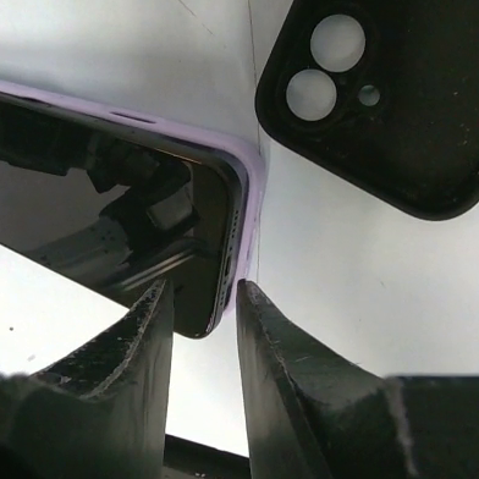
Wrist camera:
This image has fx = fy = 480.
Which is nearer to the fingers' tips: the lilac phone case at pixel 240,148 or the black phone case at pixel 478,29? The lilac phone case
